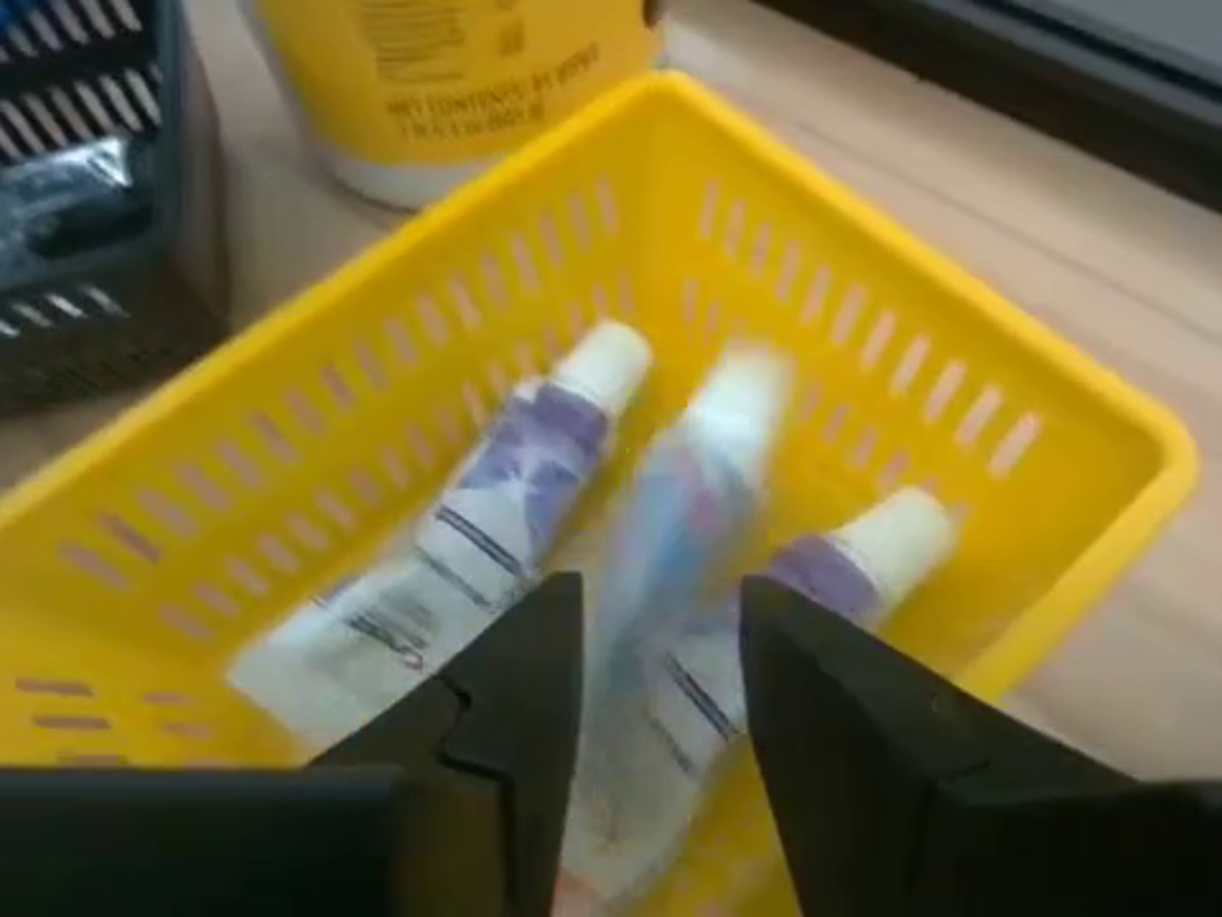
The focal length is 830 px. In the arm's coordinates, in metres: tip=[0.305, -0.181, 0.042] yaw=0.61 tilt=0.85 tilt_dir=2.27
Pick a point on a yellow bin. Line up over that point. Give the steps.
Yellow bin: pixel (1014, 419)
Going straight down, the gripper lands at: (683, 667)
Error right in the picture: about 0.054 m
Error up in the picture: about 0.032 m
Picture right, in the arm's axes = (cos(yaw), sin(yaw)) = (cos(0.61), sin(0.61)) = (0.820, 0.573)
Picture up, in the arm's axes = (-sin(yaw), cos(yaw)) = (-0.573, 0.820)
Move = error right * picture right + error up * picture up = 0.054 * (0.820, 0.573) + 0.032 * (-0.573, 0.820) = (0.026, 0.057) m
New position = tip + move = (0.305, -0.181) + (0.026, 0.057) = (0.331, -0.124) m
Distance to move = sqrt(0.026^2 + 0.057^2) = 0.063 m
Lined up before the move (within 0.02 m)? 0.063 >= 0.02, so no
